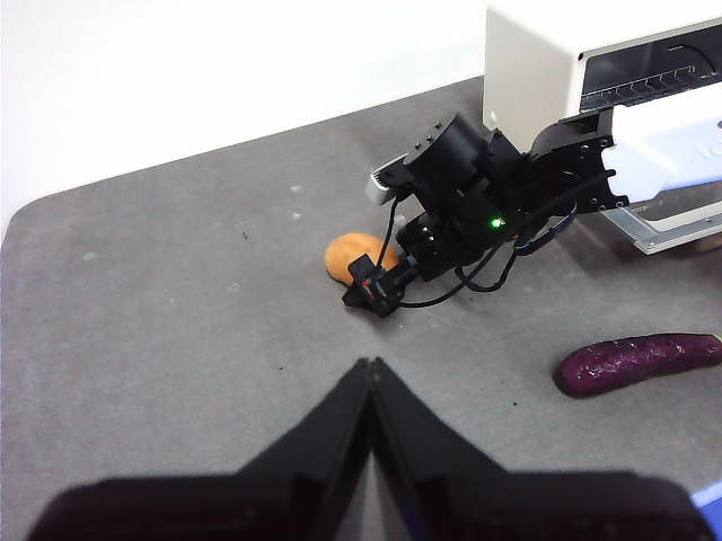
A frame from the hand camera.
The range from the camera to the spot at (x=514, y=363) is 49.1 cm.
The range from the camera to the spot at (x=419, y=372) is 49.8 cm.
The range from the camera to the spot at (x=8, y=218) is 83.3 cm.
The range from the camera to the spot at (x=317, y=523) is 6.8 cm.
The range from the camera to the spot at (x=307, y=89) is 88.8 cm.
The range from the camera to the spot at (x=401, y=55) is 90.9 cm.
